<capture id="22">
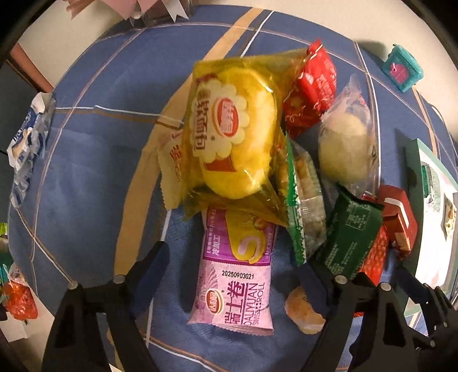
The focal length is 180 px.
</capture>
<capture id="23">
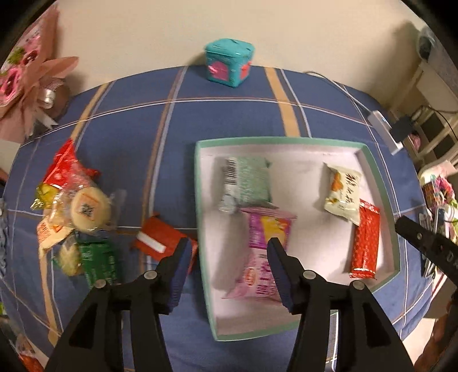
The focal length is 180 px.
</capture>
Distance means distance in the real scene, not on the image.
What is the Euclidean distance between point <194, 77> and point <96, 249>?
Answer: 362 mm
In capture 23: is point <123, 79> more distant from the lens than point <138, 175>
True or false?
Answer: true
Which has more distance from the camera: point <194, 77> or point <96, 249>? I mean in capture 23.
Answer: point <194, 77>
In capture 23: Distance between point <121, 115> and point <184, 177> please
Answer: 199 mm
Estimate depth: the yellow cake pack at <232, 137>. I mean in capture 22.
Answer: 74 mm
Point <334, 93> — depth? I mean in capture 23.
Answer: 332 mm
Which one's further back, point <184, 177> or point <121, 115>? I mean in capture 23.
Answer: point <121, 115>
